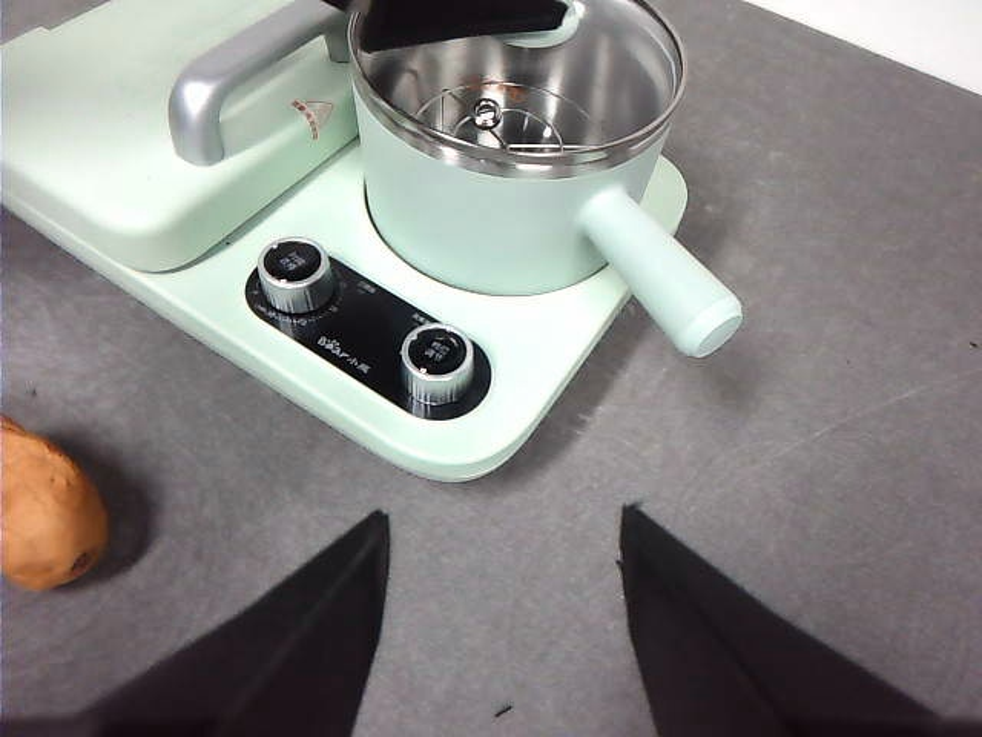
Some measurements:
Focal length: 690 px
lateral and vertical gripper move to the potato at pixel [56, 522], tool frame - Left by 186 millimetres; down by 92 millimetres.
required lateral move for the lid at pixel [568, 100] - Right.
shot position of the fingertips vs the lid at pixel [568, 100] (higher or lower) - Lower.
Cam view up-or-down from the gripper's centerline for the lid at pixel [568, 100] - Up.
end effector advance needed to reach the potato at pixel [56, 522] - 141 millimetres.
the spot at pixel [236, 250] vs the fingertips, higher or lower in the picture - Higher.
